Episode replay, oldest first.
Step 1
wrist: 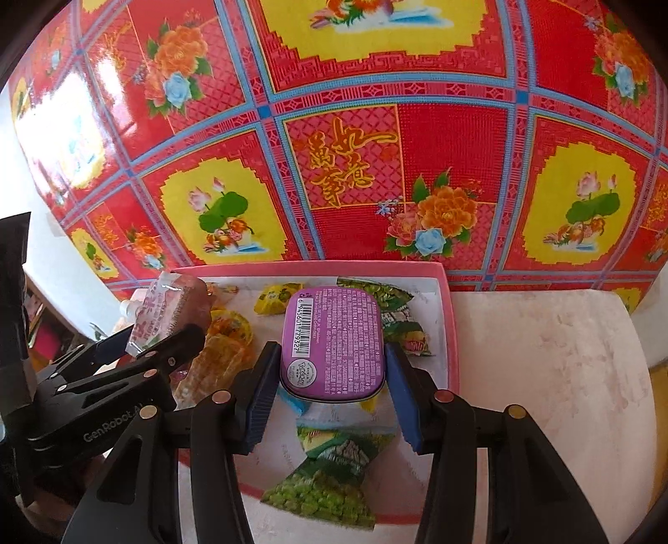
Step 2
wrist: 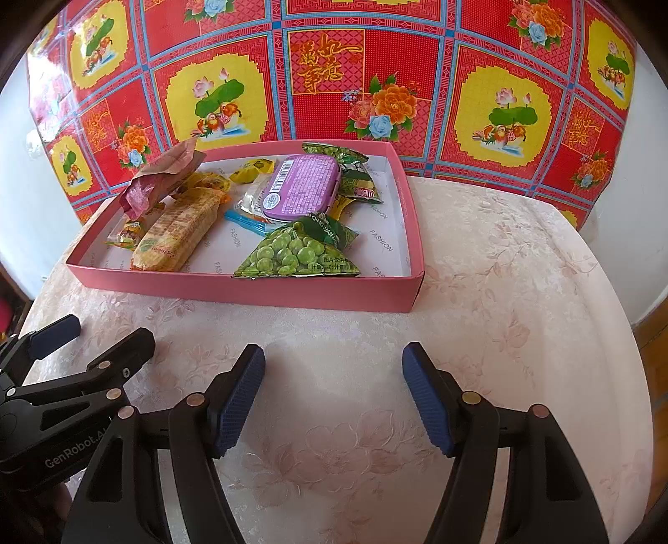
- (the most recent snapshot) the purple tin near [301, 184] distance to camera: 16 centimetres
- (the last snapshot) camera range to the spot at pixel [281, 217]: 16 centimetres
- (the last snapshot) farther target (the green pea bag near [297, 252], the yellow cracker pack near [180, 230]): the yellow cracker pack
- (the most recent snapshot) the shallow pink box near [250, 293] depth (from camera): 13 centimetres
